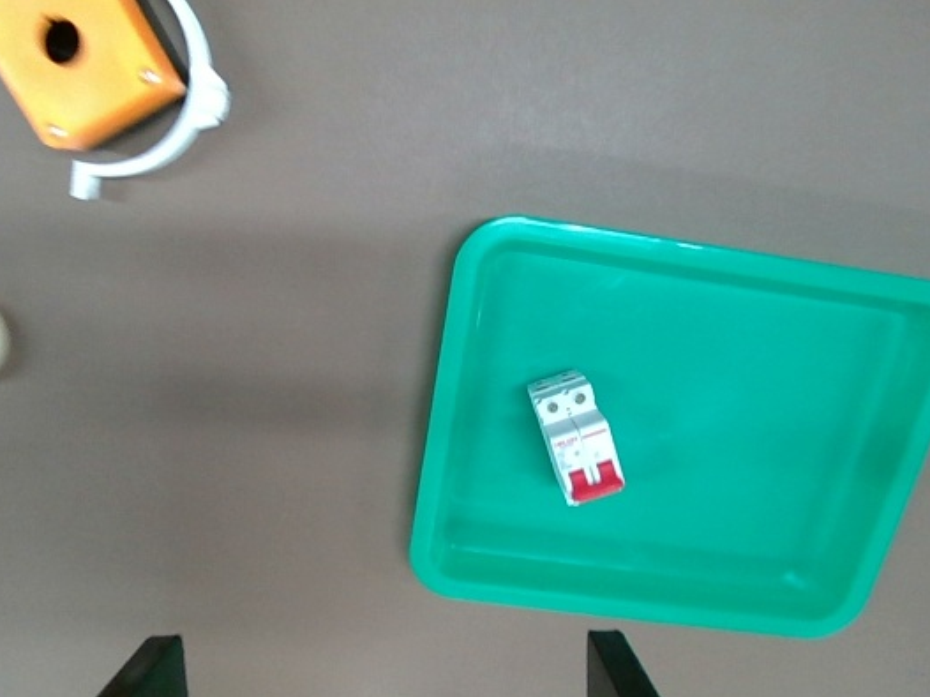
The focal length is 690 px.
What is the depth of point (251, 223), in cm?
42.4
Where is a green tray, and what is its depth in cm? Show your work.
Location: (773, 389)
Edge pixels: (434, 398), (916, 474)
Span in the image = √((916 − 434)² + (474 − 398)²) = 488 px
True span ≈ 32.6 cm
Distance from the camera = focal length × true span ÷ span in the image = 690 × 32.6 ÷ 488 = 46.1 cm
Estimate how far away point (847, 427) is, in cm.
47.0
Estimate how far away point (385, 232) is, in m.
0.427
